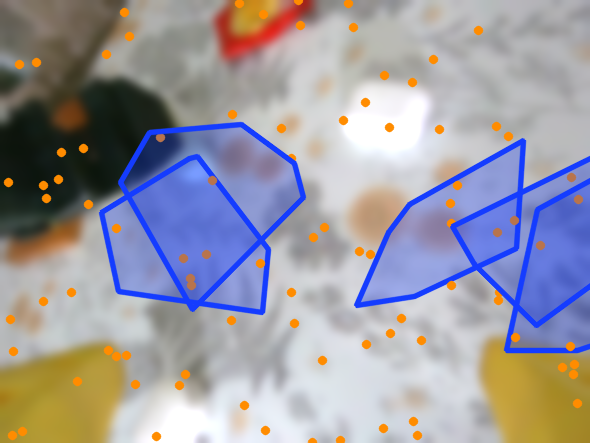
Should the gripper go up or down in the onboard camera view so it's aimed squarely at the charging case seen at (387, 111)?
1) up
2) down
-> 1
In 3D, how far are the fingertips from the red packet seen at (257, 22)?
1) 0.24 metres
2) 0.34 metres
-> 2
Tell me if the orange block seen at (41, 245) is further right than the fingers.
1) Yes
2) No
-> 2
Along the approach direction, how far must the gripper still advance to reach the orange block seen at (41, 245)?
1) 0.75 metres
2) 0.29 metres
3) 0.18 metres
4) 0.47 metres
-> 2
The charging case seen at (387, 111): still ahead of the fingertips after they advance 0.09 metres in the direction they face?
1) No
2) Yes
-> 2
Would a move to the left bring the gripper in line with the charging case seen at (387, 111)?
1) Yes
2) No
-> 2
